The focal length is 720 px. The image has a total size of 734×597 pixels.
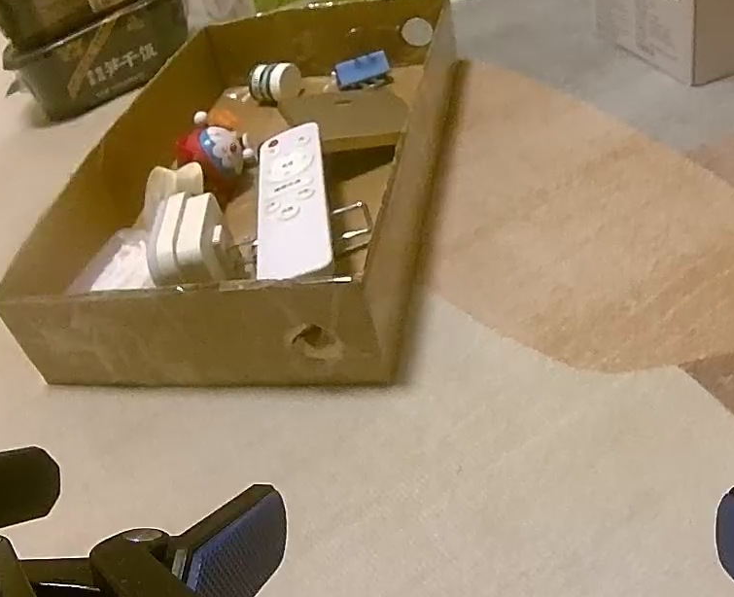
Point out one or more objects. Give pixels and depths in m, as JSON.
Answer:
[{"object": "white remote", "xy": [293, 203], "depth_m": 0.374}, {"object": "open cardboard box", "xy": [193, 330], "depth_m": 0.328}, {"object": "white plug adapter", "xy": [184, 229], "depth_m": 0.353}]

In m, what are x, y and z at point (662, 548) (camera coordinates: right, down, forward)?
(0.107, 0.094, 0.242)

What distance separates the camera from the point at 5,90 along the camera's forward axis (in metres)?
0.813

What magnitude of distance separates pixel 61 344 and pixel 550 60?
409 millimetres

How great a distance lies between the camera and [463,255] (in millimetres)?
386

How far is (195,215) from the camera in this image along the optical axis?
1.182 ft

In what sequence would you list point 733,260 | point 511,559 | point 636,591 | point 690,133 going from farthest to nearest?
point 690,133 > point 733,260 > point 511,559 > point 636,591

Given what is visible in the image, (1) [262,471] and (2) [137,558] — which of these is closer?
(2) [137,558]

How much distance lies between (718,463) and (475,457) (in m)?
0.100

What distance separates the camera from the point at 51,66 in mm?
632

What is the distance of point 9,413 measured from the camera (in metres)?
0.381

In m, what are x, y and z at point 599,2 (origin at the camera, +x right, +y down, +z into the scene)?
(0.181, -0.244, 0.536)

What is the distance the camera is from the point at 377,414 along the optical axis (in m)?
0.321

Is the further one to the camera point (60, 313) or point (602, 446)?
point (60, 313)

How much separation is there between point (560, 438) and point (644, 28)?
35.5 centimetres

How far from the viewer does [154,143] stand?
0.508 meters

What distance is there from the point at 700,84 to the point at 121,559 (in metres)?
0.506

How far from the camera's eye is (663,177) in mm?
401
